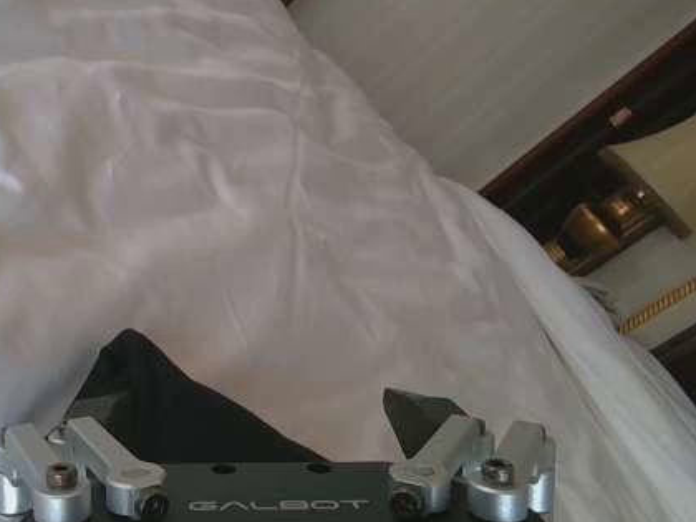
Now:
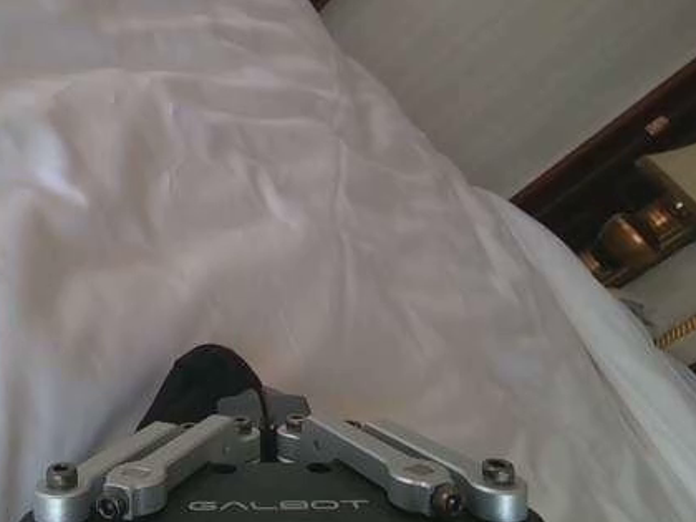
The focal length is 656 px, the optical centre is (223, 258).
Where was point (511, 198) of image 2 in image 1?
[480, 188]
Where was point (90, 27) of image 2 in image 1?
[36, 16]
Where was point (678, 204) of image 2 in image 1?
[639, 193]
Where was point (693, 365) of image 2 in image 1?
[654, 349]
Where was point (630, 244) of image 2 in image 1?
[594, 233]
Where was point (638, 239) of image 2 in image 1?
[602, 228]
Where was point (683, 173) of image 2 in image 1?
[644, 162]
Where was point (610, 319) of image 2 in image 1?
[571, 305]
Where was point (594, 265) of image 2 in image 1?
[559, 254]
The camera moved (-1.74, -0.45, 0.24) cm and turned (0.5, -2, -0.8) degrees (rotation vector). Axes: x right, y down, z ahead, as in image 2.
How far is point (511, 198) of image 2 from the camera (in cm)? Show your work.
Same point in image 1: (480, 188)
Lens distortion: small
With the camera's turn undone = (480, 188) rotated by (-0.5, 2, 0.8) degrees = (507, 197)
Shift in x = 507 - 511 = -4 px, too small to triangulate
Depth by eye ≈ 360.8 cm
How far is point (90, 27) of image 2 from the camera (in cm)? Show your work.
Same point in image 1: (36, 16)
Lens distortion: small
With the camera's turn undone = (36, 16) rotated by (-0.5, 2, 0.8) degrees = (64, 22)
Shift in x = 64 - 90 = -26 px
Pixels from centre = 64 - 223 = -159 px
Depth = (focal length × move right - pixels from centre × move ahead) / shift = (656 × (-1.74) - (-159) × 0.24) / (-26) = (-1141.44 - (-38.16)) / (-26) = -1103.28 / (-26) = 42.4 cm
